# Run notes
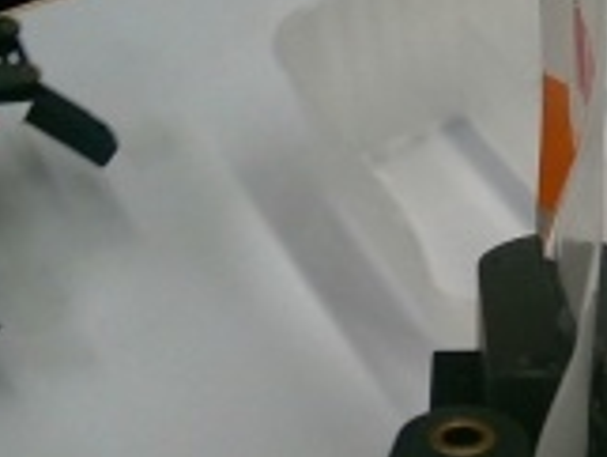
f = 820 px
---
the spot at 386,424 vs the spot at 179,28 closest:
spot at 386,424
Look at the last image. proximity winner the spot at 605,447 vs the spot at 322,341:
spot at 605,447
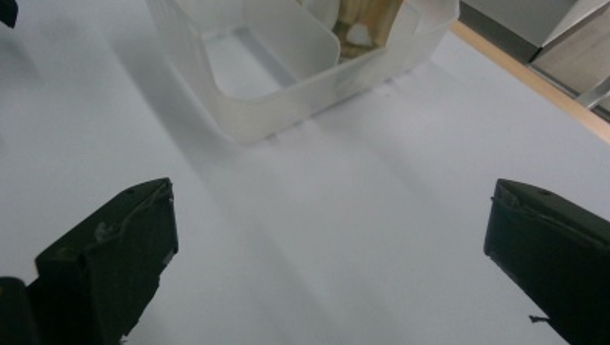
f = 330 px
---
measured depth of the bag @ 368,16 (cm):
21.8
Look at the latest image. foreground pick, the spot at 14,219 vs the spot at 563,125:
spot at 14,219
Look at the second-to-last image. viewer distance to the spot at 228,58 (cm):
48.1
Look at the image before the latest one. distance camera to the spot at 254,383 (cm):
34.9
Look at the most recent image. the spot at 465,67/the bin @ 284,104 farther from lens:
spot at 465,67
